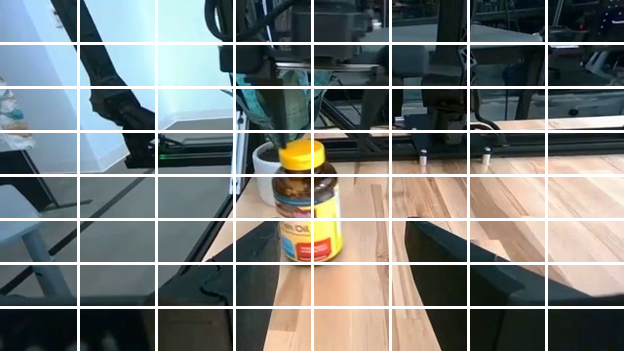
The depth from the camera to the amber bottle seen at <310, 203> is 0.321 metres.
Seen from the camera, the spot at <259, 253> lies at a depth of 0.077 metres.
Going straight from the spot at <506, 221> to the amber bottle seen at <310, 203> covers 0.261 metres.
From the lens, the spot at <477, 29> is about 1.008 metres away.
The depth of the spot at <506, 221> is 0.399 metres.
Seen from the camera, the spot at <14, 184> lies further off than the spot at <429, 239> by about 1.876 metres.
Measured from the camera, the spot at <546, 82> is 3.131 metres away.
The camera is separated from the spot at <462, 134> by 0.568 metres.
